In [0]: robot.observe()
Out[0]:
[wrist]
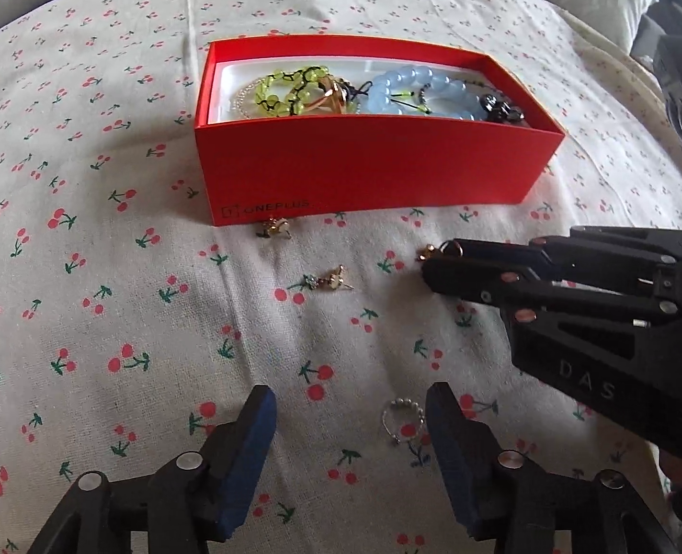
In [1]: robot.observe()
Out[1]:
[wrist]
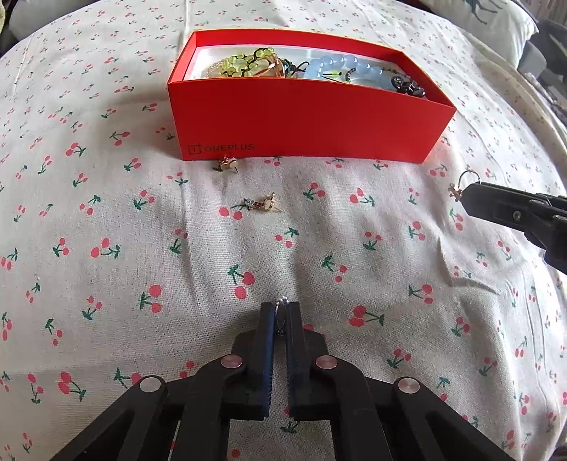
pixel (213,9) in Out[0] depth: 27.2 cm.
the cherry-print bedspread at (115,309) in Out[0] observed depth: 12.7 cm.
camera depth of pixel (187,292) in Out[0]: 13.8 cm.
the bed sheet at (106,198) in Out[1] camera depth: 12.7 cm.
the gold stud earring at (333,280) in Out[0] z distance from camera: 15.3 cm.
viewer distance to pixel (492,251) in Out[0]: 15.0 cm.
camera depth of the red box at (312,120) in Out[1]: 14.0 cm.
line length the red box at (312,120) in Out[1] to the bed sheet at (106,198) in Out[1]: 13.0 cm.
